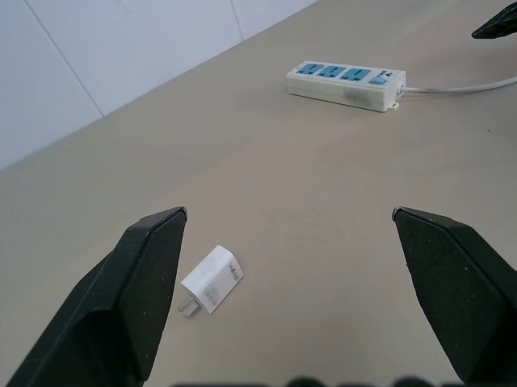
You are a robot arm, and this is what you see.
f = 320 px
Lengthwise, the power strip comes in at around 175 millimeters.
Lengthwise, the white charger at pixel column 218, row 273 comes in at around 68 millimeters.
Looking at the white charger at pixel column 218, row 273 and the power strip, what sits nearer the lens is the white charger.
